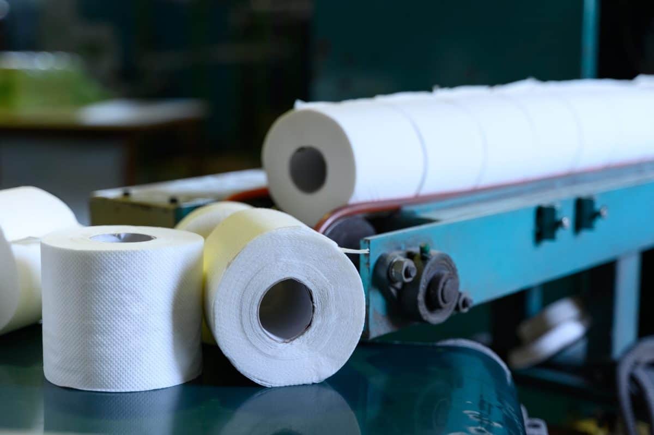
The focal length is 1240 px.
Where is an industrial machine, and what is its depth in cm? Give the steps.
Location: (471, 241)
Endpoints: (95, 222), (648, 245)
Size in pixels = √((648 − 95)² + (245 − 222)²) = 553 px
Actual size ≈ 45.8 cm
Depth = focal length × actual size ÷ size in pixels = 1240 × 45.8 ÷ 553 = 102.7 cm
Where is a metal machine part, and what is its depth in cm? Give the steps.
Location: (173, 198)
Endpoints: (91, 212), (265, 182)
Size in pixels = √((265 − 91)² + (212 − 182)²) = 177 px
Actual size ≈ 15.8 cm
Depth = focal length × actual size ÷ size in pixels = 1240 × 15.8 ÷ 177 = 110.7 cm
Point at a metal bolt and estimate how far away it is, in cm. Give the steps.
Location: (441, 291)
Endpoints: (433, 309), (448, 272)
Size in pixels = √((448 − 433)² + (309 − 272)²) = 40 px
Actual size ≈ 2.9 cm
Depth = focal length × actual size ÷ size in pixels = 1240 × 2.9 ÷ 40 = 89.9 cm
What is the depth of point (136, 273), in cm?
82.3
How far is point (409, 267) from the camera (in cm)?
89.1
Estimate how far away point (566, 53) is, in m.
1.486
